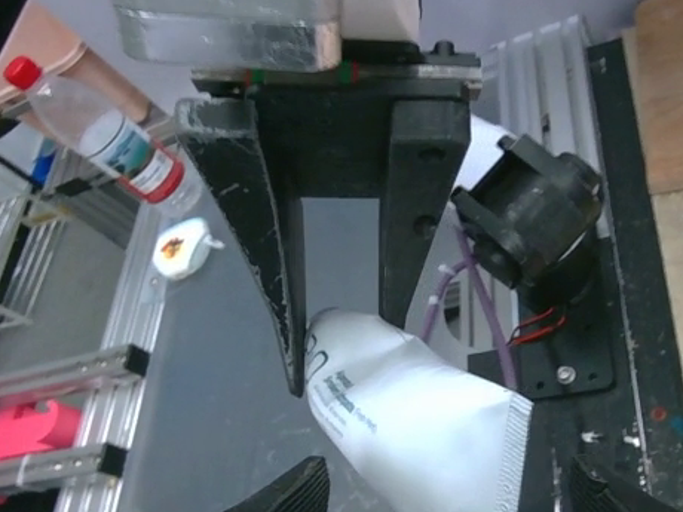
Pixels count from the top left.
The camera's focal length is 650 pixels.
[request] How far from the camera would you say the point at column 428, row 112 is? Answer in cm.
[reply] 17.6 cm
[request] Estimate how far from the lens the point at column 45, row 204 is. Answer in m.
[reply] 2.772 m
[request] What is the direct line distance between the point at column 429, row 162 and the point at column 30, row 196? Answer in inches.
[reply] 114.3 in
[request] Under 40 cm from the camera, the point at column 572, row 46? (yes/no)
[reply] no
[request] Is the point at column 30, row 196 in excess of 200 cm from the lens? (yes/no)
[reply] yes
